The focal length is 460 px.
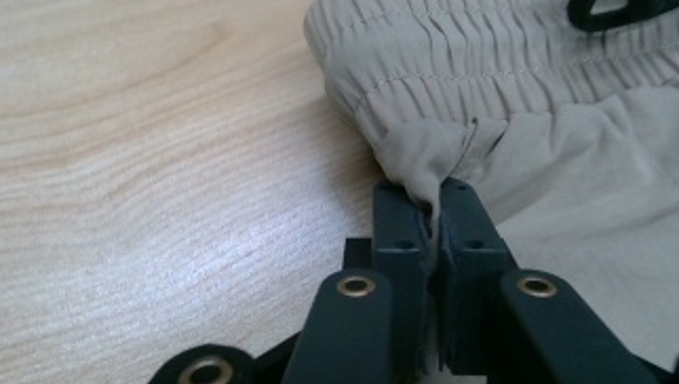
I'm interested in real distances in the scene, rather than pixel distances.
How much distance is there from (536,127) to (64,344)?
12.8 centimetres

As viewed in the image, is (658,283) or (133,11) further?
(133,11)

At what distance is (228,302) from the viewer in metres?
0.112

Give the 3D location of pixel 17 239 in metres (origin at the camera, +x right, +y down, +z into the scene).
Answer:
(-0.079, 0.012, 0.118)

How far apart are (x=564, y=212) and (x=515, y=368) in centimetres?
5.9

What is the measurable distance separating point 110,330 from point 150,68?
0.252 feet

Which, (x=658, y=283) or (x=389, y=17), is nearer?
(x=658, y=283)

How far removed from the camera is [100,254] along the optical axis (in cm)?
11.7

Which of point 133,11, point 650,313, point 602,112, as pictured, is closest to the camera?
point 650,313

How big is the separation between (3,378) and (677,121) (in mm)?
185

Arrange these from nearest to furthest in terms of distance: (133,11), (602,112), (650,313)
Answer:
(650,313) < (602,112) < (133,11)

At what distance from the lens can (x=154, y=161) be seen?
0.128 metres

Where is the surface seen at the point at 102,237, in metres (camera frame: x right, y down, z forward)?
(-0.059, 0.011, 0.119)

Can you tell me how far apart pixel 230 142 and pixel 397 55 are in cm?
5.3

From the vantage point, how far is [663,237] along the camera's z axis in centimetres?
10.9

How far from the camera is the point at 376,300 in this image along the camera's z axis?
0.223ft

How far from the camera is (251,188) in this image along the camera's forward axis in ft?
0.410

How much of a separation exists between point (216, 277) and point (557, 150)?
93mm

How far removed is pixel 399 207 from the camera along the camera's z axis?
0.094m

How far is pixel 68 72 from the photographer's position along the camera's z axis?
0.141 meters

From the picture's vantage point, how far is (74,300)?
11.2cm

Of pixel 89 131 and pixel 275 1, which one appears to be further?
pixel 275 1

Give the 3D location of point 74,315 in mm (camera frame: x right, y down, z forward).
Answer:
(-61, 29, 110)
